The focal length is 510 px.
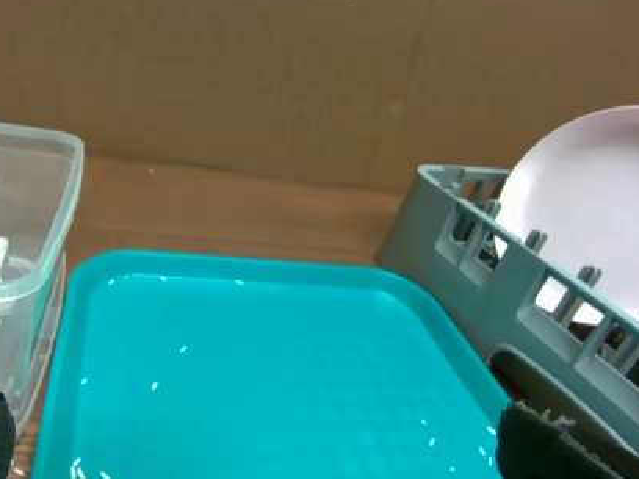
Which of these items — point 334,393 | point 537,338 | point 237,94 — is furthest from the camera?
point 237,94

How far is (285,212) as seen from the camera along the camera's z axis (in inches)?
22.23

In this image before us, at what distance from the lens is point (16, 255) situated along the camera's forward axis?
354mm

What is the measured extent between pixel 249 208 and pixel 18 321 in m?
0.353

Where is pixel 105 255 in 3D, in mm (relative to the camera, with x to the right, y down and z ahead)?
(-164, 13, 373)

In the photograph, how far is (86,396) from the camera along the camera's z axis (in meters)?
0.278

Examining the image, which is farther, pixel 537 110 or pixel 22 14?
pixel 537 110

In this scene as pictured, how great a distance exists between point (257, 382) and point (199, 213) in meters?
0.230

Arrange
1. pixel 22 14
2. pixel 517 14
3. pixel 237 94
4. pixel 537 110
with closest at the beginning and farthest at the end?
pixel 22 14, pixel 237 94, pixel 517 14, pixel 537 110

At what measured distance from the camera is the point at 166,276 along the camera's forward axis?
39.6cm

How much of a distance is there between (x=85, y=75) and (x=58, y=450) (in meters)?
0.413

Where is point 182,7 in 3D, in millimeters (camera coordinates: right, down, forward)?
(-142, -241, 511)

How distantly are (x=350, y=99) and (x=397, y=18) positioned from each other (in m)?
0.101

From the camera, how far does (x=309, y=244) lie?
51.6cm

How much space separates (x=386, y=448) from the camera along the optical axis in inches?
12.42

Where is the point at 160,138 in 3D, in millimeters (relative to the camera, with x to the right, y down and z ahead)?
(-185, -117, 574)

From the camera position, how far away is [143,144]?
572mm

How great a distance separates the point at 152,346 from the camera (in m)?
0.328

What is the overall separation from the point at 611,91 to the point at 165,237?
0.620 metres

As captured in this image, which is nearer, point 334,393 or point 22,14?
point 334,393

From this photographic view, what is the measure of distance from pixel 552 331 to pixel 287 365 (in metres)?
0.192

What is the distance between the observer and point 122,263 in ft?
1.248

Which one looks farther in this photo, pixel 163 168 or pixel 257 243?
pixel 163 168
